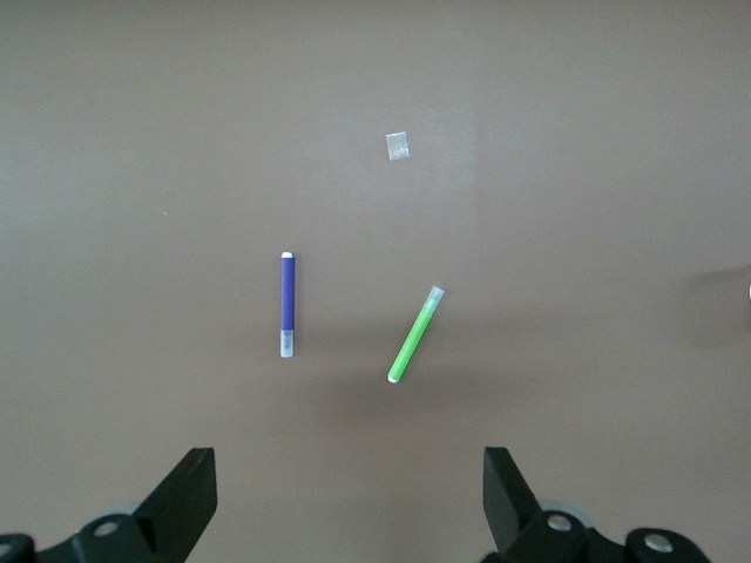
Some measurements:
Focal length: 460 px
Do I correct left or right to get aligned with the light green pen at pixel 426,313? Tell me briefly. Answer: Right, I think.
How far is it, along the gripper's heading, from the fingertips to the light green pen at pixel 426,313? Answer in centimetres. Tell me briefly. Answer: Close to 39.6 cm.
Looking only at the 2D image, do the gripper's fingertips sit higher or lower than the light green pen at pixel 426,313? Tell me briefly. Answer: In the 2D image, the gripper's fingertips appear lower than the light green pen at pixel 426,313.
